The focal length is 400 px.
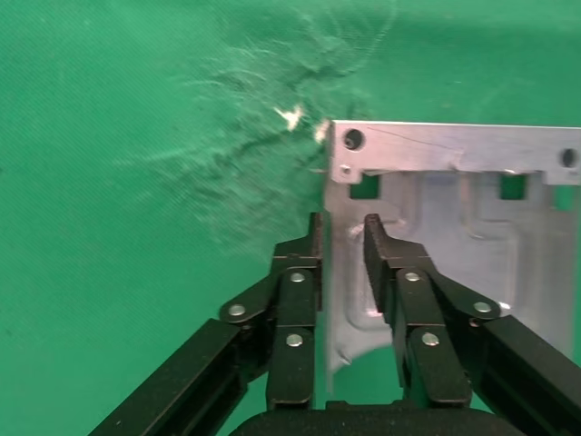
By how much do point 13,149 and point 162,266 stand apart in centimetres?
8.1

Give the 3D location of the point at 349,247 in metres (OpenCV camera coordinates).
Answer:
(0.025, 0.013, 0.168)

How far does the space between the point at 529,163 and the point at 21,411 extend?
255 millimetres

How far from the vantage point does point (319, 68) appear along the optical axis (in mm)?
186

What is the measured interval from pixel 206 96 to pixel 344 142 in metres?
0.069

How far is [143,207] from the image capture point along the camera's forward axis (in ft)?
0.616

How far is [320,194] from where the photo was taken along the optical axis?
0.623 ft

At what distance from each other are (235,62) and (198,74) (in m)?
0.018

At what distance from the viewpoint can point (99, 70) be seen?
0.597 ft

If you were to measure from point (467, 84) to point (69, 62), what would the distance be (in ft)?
0.606

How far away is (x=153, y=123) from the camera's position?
18.5 cm

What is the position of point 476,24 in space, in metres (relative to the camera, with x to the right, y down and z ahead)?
(0.092, -0.096, 0.188)

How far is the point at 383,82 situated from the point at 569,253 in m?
0.119

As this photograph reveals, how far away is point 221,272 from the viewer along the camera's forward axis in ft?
0.631

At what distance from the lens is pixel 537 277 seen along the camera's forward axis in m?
0.168

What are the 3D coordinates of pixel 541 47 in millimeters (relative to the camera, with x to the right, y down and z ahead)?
(129, -87, 191)

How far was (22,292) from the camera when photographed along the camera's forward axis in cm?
18.8

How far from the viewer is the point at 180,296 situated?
0.631ft
